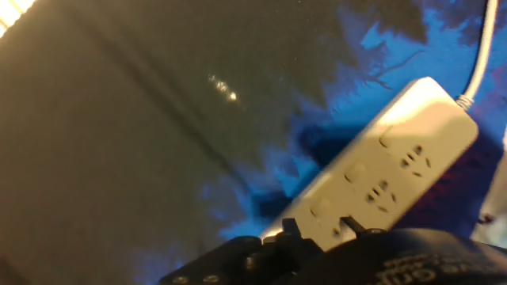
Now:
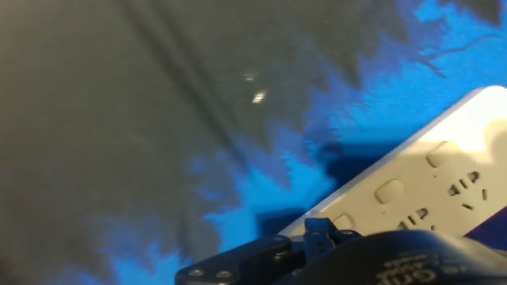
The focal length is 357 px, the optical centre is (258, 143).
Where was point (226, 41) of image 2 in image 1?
[213, 84]
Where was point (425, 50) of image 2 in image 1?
[372, 70]
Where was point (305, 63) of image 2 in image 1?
[280, 93]
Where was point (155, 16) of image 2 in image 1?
[152, 72]
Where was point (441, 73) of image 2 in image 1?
[387, 86]
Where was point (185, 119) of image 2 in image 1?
[189, 151]
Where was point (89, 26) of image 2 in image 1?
[97, 87]
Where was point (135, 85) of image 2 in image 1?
[143, 130]
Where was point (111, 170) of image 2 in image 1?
[133, 202]
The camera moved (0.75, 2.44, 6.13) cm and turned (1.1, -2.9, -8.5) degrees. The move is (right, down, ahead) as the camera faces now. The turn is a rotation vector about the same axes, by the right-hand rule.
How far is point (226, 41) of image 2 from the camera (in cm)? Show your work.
Match in image 1: (213, 84)
Lens distortion: small
Corrected for the turn = (213, 84) rotated by (-1.1, 2.9, 8.5) degrees = (240, 87)
Parallax in y = 87 - 41 = 46 px
Pixels from centre = 87 - 143 = -56 px
Depth = (focal length * move down - pixels from centre * move ahead) / parallax = (357 * 2.44 - (-56) * 6.13) / 46 = (871.08 - (-343.28)) / 46 = 1214.36 / 46 = 26.4 cm
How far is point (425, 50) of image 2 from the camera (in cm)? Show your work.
Match in image 1: (372, 70)
Lens distortion: small
Corrected for the turn = (372, 70) rotated by (-1.1, 2.9, 8.5) degrees = (401, 95)
Parallax in y = 95 - 50 = 45 px
Pixels from centre = 95 - 143 = -48 px
Depth = (focal length * move down - pixels from centre * move ahead) / parallax = (357 * 2.44 - (-48) * 6.13) / 45 = (871.08 - (-294.24)) / 45 = 1165.32 / 45 = 25.9 cm
